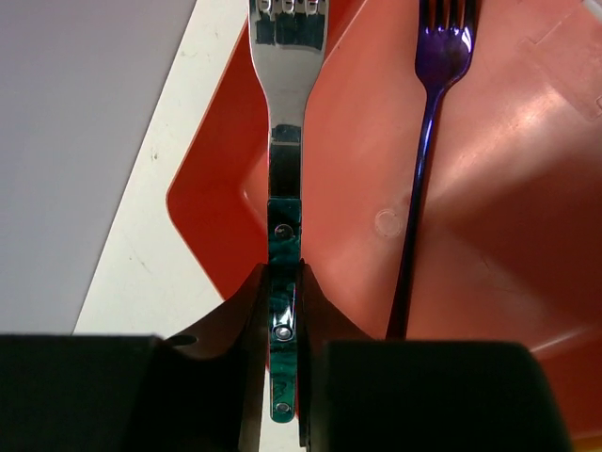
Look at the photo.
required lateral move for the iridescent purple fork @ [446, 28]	right
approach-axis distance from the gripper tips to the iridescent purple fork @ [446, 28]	3.0 inches
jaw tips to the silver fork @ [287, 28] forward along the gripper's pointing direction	1.2 inches
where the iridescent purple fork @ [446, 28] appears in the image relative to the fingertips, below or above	above
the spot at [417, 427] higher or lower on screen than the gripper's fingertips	lower
